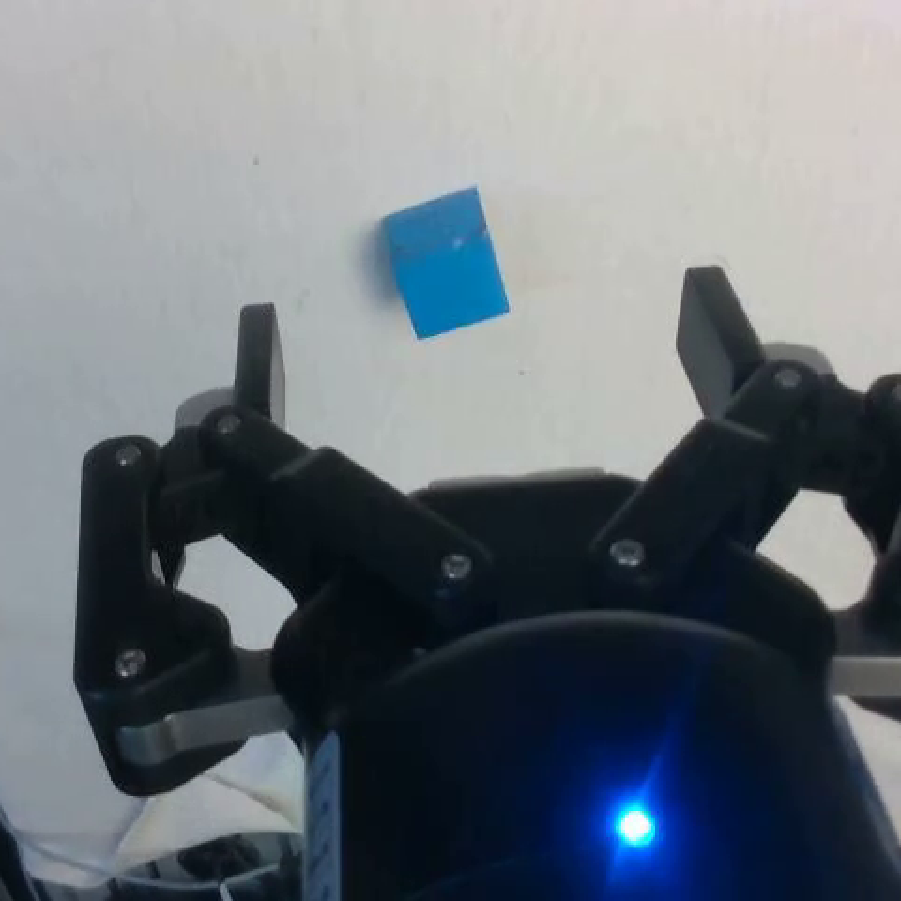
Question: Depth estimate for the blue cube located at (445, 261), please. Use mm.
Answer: 559 millimeters.

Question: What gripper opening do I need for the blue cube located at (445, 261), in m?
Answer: 0.049 meters.

